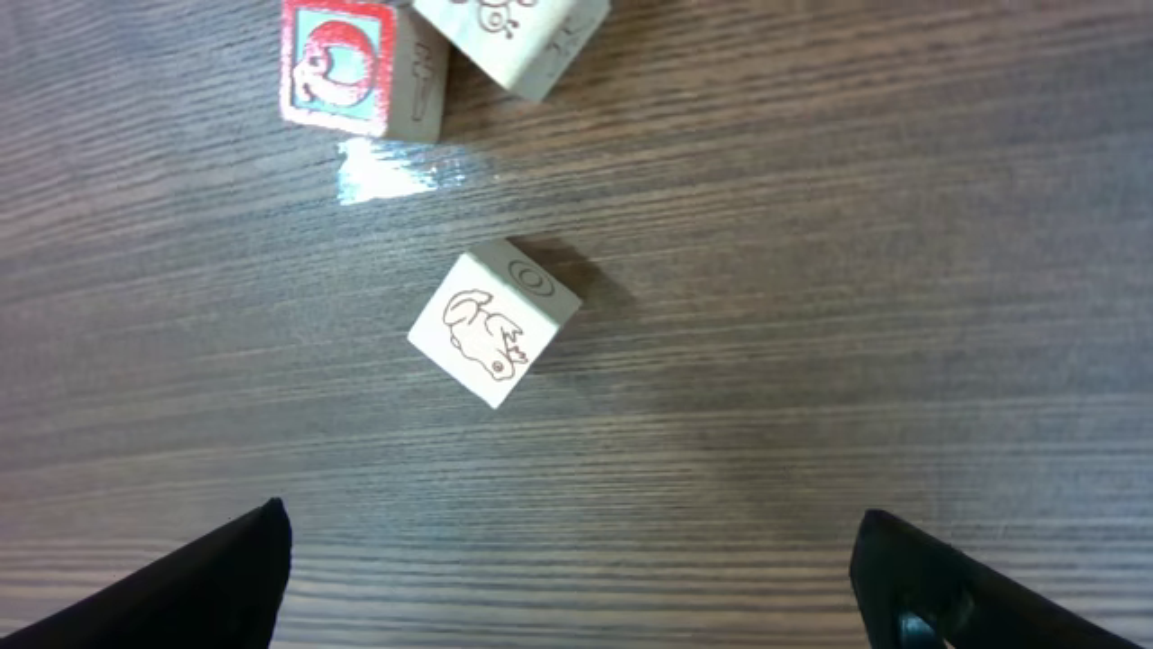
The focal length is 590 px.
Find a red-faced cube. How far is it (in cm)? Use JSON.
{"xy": [363, 51], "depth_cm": 13.5}
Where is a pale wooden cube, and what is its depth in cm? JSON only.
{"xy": [494, 316], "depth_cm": 14.4}
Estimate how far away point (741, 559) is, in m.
0.181
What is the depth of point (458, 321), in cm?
14.7
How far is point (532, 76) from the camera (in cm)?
13.6
